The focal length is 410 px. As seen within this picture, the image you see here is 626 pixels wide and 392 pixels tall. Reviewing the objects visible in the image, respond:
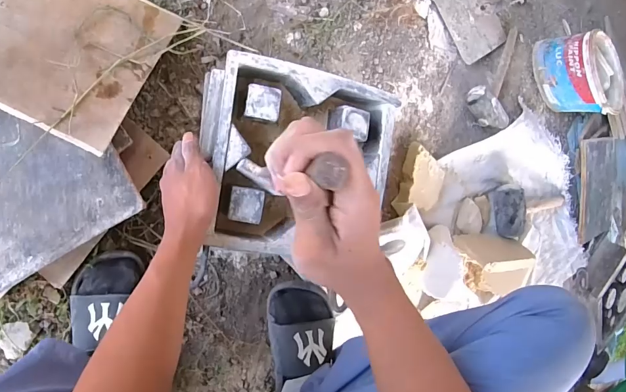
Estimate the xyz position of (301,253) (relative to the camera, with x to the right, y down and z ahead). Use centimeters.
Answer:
(-0.8, 3.7, 26.8)

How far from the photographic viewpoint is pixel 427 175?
0.689 m

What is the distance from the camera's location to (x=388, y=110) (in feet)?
1.736

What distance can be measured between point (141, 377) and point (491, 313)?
0.401 meters

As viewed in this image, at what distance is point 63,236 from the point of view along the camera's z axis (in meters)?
0.429

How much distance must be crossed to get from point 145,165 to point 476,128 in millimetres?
627

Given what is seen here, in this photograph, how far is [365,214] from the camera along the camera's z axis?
251mm

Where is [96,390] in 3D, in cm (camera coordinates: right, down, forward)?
(-15.4, 14.3, 24.2)

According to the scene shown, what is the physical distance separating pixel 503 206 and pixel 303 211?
2.208ft

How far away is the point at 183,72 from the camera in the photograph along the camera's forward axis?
0.550 metres

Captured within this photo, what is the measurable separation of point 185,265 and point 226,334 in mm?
274

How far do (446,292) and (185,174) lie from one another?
0.493 meters

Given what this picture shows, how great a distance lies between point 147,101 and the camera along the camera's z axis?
0.528 meters

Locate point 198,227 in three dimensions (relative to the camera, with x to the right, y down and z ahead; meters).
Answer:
(-0.118, 0.032, 0.407)

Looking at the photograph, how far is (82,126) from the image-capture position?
39.2 cm

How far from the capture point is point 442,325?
478 mm

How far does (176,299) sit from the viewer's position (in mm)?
351
